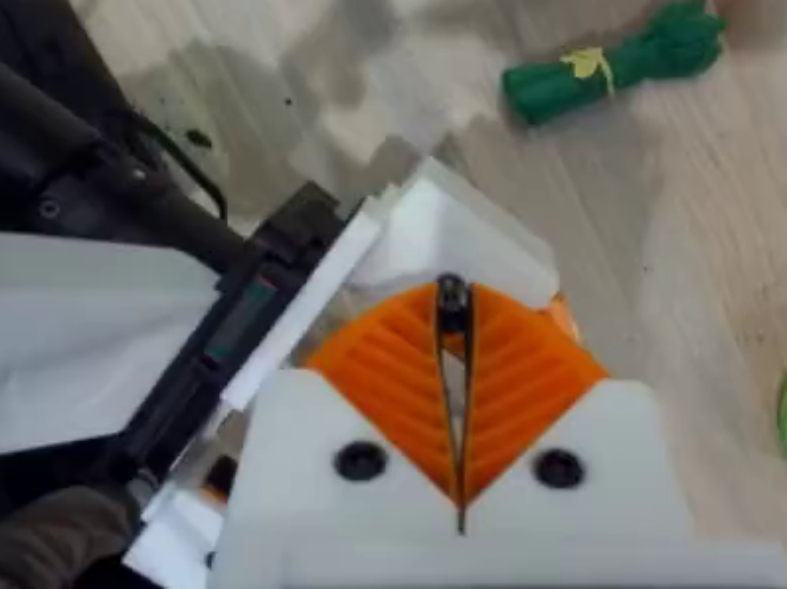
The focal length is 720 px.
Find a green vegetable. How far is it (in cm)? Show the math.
Position in the image: (612, 64)
Opposite edges: (505, 97), (724, 24)
Span in pixels = √((724 − 505)² + (97 − 24)²) = 231 px
Real span ≈ 10.3 cm
Distance from the camera = focal length × real span / span in pixels = 720 × 10.3 / 231 = 32.1 cm
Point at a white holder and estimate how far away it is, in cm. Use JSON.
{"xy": [463, 228], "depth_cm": 20.0}
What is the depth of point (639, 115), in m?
0.361
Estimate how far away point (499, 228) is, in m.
0.204
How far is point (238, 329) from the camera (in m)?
0.200
